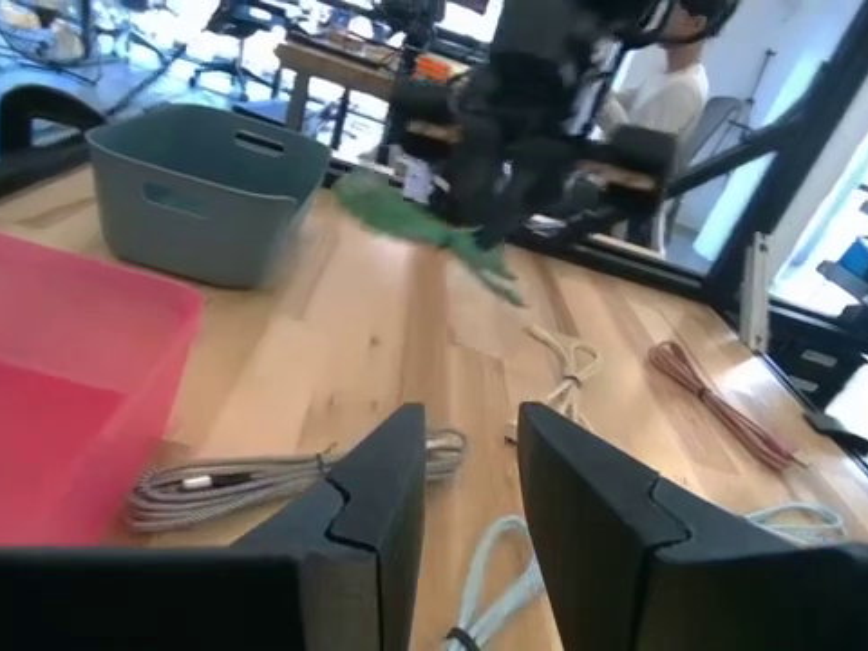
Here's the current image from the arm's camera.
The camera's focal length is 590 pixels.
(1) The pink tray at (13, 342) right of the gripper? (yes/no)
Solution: No.
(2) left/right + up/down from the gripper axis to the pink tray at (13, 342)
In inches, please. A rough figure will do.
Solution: Left by 8 in, then down by 2 in.
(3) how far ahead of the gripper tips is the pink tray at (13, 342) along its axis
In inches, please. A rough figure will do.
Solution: About 6 in.
